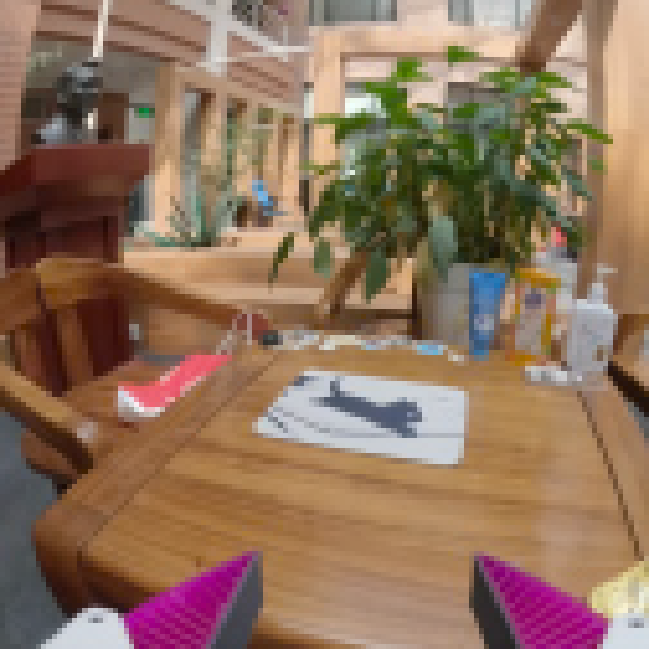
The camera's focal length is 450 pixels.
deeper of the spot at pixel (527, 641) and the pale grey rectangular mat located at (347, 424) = The pale grey rectangular mat located at (347, 424).
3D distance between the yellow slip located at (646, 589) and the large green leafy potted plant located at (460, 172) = 115.4 cm.
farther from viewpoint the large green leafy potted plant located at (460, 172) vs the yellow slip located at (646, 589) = The large green leafy potted plant.
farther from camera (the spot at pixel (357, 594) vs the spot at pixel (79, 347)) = The spot at pixel (79, 347).
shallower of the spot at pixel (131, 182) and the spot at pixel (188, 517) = The spot at pixel (188, 517).
